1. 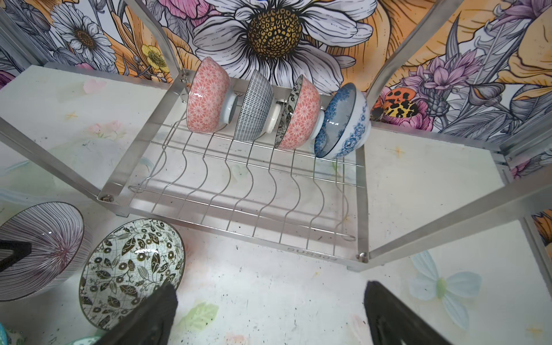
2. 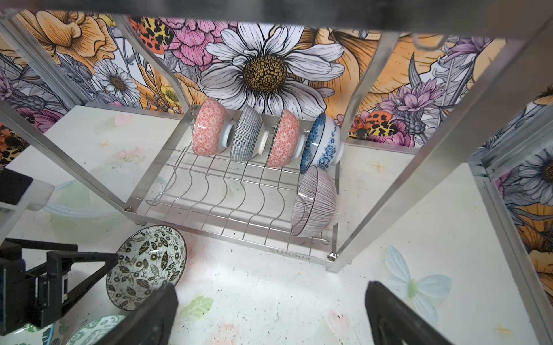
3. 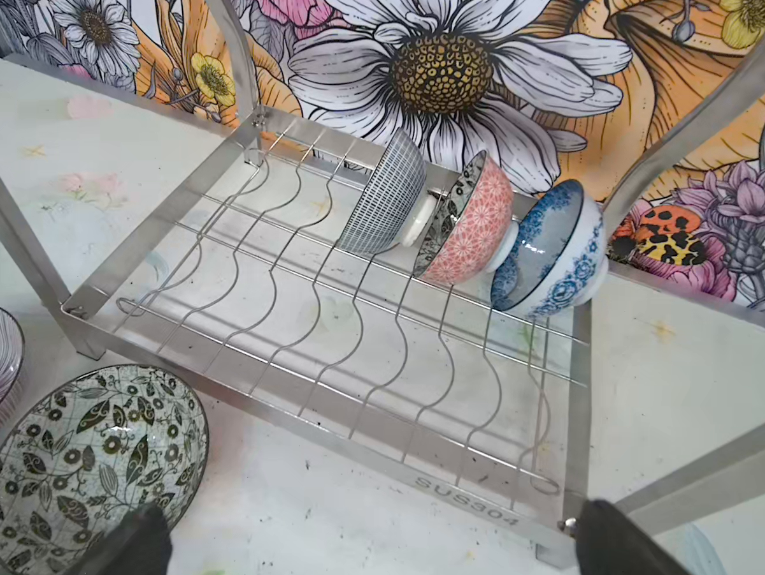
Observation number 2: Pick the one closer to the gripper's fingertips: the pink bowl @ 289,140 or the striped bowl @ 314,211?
the striped bowl
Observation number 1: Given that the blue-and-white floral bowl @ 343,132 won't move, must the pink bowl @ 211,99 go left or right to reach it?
right
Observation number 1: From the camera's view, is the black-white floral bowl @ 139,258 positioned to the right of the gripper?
no
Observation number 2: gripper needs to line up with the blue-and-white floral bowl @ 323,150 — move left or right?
right
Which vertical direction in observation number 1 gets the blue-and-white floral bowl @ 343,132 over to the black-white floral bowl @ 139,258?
down
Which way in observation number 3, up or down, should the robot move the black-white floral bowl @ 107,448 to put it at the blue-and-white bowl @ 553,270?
up
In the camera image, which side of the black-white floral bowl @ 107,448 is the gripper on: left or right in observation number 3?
right
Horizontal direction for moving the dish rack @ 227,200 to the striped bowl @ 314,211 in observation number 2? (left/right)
right
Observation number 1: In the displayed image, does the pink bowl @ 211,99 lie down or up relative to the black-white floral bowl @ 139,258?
up
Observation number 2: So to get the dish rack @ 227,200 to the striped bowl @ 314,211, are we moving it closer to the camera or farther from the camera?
closer
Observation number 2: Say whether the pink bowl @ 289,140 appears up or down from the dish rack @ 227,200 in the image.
up
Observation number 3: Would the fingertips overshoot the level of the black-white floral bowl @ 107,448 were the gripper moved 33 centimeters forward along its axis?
yes
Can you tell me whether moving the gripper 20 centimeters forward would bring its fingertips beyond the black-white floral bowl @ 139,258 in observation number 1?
yes
